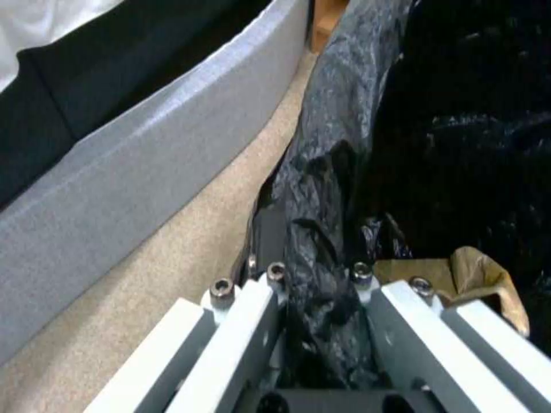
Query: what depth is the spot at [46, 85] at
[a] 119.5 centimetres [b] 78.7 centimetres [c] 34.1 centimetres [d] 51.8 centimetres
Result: c
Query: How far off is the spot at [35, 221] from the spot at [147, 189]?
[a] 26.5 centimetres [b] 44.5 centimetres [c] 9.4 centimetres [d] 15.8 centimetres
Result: d
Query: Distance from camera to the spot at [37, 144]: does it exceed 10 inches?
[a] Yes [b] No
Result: a
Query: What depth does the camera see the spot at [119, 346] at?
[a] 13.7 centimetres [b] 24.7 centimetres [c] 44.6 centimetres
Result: c
